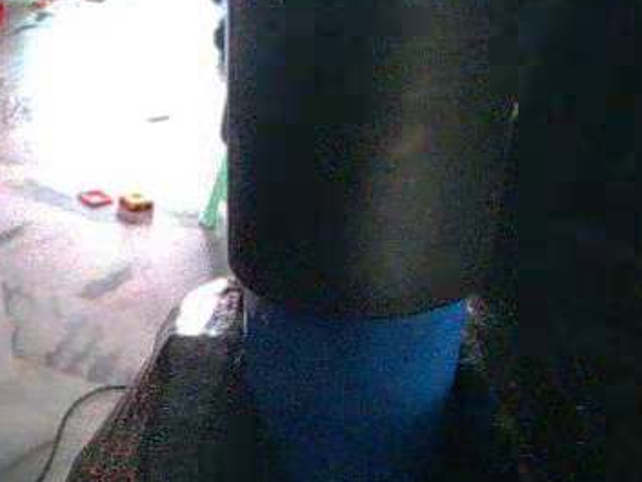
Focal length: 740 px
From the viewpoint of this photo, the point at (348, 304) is 6 cm away.
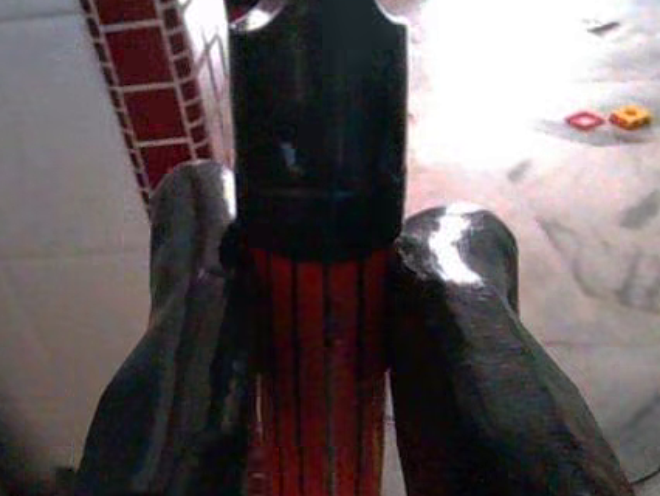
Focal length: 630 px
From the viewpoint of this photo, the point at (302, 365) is 9 cm away.
